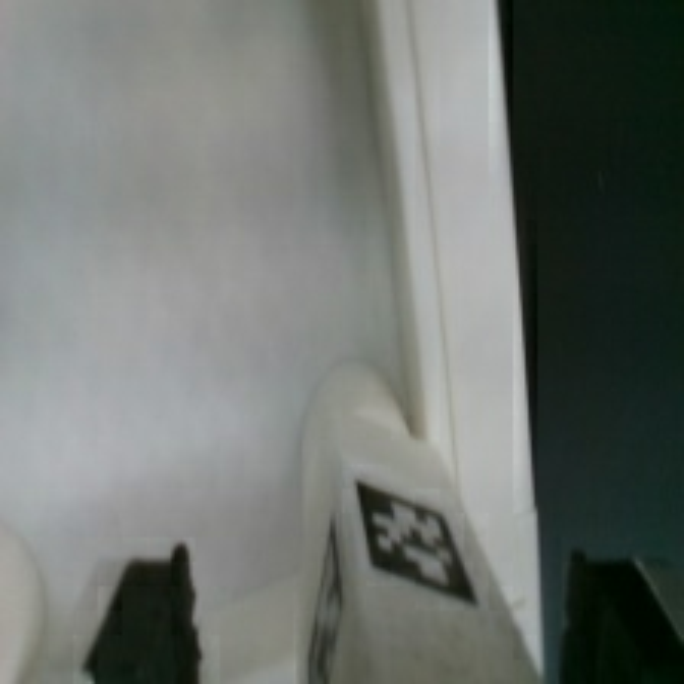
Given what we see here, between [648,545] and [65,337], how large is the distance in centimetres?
20.0

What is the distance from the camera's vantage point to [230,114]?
0.135 m

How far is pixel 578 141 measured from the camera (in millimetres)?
152

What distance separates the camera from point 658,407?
17.0 cm

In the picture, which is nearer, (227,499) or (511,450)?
(511,450)

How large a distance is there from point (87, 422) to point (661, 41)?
7.37 inches

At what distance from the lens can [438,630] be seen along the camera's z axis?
7.6cm

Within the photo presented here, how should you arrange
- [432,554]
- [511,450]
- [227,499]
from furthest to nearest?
[227,499] → [511,450] → [432,554]

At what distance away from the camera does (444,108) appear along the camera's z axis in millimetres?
115

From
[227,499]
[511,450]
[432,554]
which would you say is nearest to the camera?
[432,554]

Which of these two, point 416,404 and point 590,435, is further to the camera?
point 590,435

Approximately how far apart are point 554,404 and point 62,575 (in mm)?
160

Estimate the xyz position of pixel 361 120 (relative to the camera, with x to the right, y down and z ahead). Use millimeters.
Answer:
(4, -35, 139)

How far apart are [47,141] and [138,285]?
0.103ft

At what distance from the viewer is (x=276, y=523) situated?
15.4 cm

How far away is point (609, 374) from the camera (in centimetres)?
16.5

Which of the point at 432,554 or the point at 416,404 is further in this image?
the point at 416,404

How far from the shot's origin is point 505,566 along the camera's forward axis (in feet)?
0.444

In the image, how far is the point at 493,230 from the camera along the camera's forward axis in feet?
0.396

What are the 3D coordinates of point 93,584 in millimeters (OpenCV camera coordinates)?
(-78, 43, 150)

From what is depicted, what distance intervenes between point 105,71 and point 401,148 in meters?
0.081

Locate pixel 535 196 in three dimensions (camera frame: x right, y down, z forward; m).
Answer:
(0.060, -0.025, 0.153)

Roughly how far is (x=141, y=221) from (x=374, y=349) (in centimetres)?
7.0
